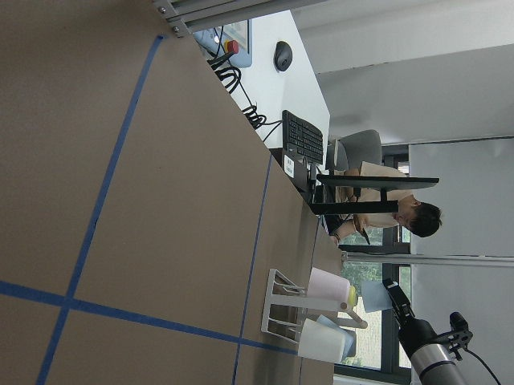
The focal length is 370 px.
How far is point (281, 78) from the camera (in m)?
1.208
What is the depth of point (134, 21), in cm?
45.1
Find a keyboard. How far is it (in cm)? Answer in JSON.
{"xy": [302, 136], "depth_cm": 132.8}
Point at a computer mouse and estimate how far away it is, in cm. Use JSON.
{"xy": [283, 59], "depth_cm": 115.4}
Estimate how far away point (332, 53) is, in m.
2.353
